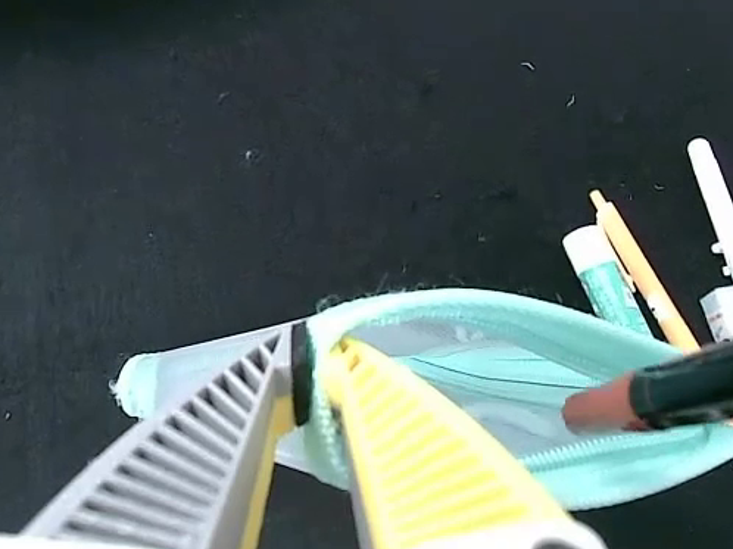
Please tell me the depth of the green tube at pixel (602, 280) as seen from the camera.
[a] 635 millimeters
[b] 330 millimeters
b
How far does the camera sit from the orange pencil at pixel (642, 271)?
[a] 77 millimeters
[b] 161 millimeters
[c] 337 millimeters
c
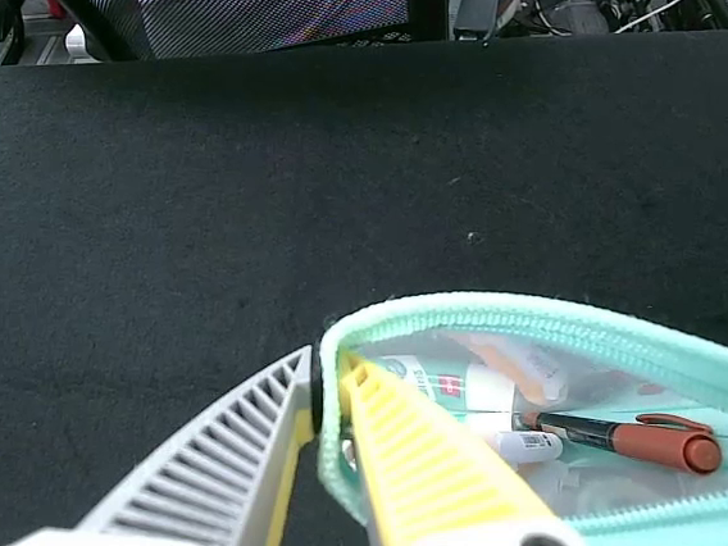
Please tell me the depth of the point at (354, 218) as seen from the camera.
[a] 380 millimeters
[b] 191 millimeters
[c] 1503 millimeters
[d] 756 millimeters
a
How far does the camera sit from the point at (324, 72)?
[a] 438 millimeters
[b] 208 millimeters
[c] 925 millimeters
a
